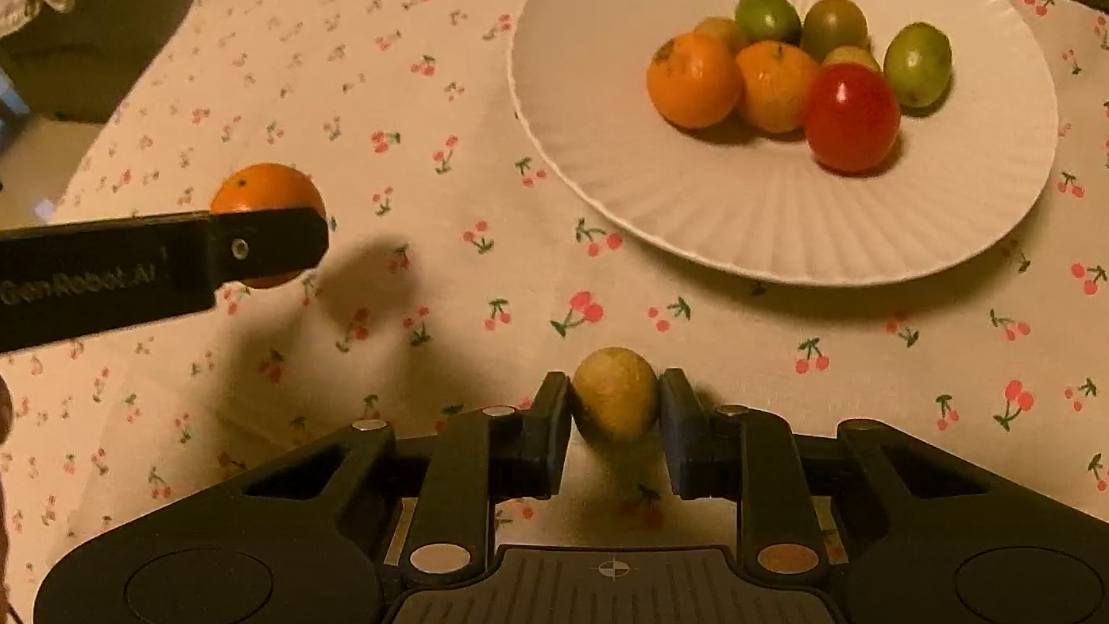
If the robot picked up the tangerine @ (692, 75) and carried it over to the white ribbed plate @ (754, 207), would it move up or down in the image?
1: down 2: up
1

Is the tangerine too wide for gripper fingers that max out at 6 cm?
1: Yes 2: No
2

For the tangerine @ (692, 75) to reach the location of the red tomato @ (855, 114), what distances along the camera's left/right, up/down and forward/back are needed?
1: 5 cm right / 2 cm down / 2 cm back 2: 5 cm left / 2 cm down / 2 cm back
1

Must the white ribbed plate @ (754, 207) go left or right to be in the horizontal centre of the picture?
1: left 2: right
1

